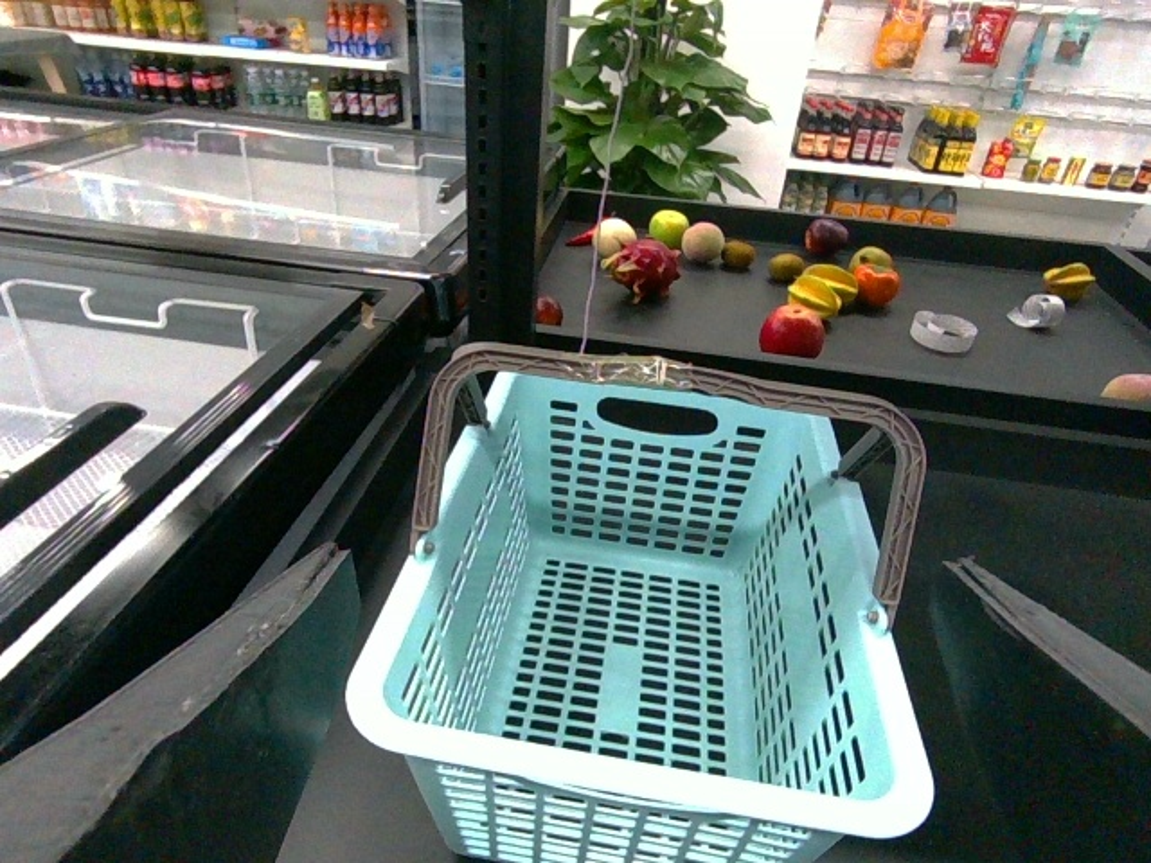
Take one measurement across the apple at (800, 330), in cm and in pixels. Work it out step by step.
Physical size ≈ 9.6 cm
Edge pixels: (762, 326), (825, 334)
Size in pixels = √((825 − 762)² + (334 − 326)²) = 64 px
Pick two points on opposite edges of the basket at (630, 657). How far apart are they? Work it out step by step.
Physical size ≈ 29.2 cm
Edge pixels: (385, 604), (896, 604)
Size in pixels = 896 − 385 = 511 px
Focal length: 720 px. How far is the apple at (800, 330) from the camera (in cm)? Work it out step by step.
Depth = focal length × physical size / size in pixels = 720 × 9.6 / 64 = 108.0 cm
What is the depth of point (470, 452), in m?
0.513
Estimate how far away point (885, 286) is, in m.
1.330
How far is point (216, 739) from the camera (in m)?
0.069
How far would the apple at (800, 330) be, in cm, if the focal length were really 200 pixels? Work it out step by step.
Depth = focal length × physical size / size in pixels = 200 × 9.6 / 64 = 30.0 cm
